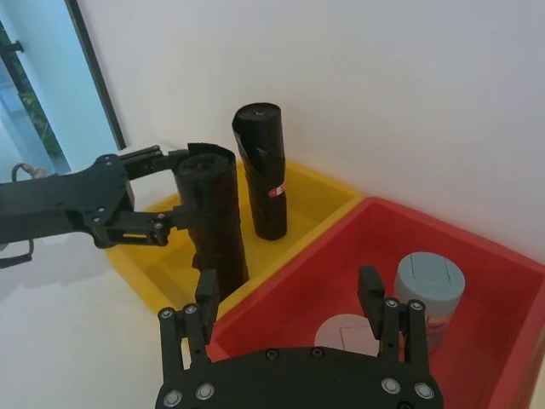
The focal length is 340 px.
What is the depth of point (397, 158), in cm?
34.1
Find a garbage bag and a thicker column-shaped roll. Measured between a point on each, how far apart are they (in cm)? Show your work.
Garbage bag: at (257, 146), depth ~ 33.2 cm
Thicker column-shaped roll: at (214, 205), depth ~ 25.6 cm
Difference across the image ~ 6.6 cm
Depth difference = 33.2 - 25.6 = 7.6 cm
Total distance = sqrt(difference across the image**2 + depth difference**2) = sqrt(6.6**2 + 7.6**2) = 10.1 cm
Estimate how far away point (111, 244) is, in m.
0.238
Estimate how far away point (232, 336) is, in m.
0.258
